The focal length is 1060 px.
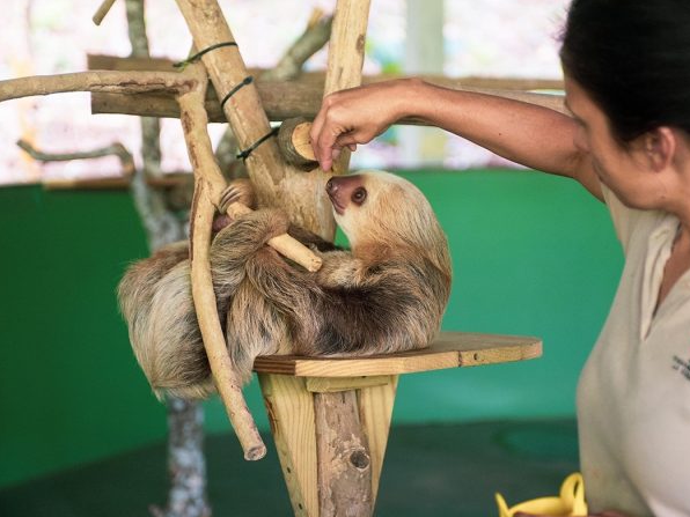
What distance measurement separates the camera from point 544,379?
5038mm

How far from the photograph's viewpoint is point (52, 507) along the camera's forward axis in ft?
12.7

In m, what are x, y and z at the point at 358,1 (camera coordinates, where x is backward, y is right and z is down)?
(-1.68, 0.02, -0.41)

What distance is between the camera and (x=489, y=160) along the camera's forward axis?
5.55 meters

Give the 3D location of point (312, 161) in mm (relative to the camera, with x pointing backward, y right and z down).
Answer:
(-1648, -51, -150)

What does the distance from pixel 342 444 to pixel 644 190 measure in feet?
2.34

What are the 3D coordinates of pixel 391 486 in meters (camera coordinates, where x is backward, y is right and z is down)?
(-4.10, 0.18, 0.88)

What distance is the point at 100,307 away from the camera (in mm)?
4362

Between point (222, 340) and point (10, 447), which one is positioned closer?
point (222, 340)

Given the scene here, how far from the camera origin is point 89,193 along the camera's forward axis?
173 inches

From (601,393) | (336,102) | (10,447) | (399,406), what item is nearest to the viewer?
(601,393)

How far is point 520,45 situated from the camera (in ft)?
18.9

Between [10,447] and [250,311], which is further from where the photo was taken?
[10,447]

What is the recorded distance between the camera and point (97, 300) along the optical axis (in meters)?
4.35

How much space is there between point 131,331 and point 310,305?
342mm

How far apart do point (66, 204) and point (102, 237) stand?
0.22 meters

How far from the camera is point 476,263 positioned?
4.96 meters

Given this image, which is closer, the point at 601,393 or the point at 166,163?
the point at 601,393

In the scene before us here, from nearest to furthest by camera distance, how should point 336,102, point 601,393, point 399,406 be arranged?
1. point 601,393
2. point 336,102
3. point 399,406

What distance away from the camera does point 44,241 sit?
4184 mm

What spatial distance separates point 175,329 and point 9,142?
326 centimetres

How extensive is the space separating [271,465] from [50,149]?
5.61 ft

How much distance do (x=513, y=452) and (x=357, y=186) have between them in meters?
2.99
